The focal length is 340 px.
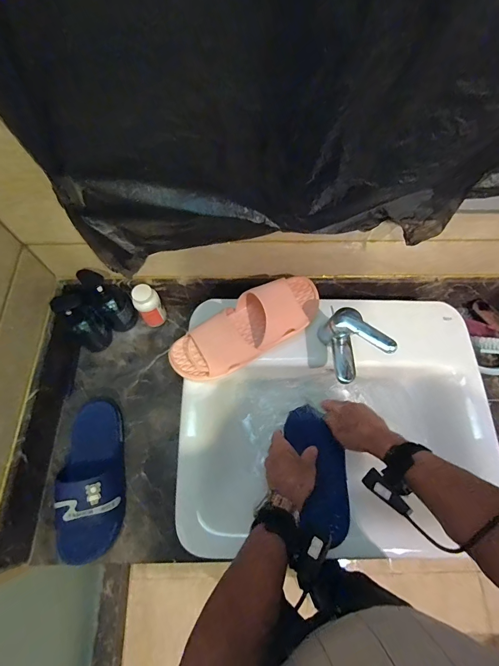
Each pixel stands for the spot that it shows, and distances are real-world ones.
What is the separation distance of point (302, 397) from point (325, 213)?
380mm

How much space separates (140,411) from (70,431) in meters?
0.135

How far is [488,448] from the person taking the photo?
0.590 metres

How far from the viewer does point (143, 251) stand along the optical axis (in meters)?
0.532

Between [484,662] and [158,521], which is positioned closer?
[484,662]

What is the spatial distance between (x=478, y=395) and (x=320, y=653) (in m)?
0.510

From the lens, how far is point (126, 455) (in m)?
0.659

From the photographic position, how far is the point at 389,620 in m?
0.320

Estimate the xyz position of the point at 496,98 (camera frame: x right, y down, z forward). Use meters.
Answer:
(0.229, -0.217, 0.316)

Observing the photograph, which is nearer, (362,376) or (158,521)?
(158,521)

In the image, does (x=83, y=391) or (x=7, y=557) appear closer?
(x=7, y=557)

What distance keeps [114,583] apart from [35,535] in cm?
66.0

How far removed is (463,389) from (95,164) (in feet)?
2.288

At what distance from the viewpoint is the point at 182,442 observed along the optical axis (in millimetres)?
593

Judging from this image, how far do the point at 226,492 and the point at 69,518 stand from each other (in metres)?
0.260

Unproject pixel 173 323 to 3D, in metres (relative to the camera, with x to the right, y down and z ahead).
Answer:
(-0.172, -0.021, 0.778)

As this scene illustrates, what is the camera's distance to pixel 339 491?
0.553 meters

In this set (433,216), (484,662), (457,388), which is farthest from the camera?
(457,388)

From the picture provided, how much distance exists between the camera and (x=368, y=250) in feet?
2.162

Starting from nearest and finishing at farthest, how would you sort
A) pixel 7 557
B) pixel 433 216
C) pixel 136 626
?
pixel 433 216, pixel 7 557, pixel 136 626

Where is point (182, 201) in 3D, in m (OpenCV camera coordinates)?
(-0.086, -0.169, 0.440)

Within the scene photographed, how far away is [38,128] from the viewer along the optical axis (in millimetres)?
361

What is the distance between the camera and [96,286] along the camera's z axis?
2.156 ft
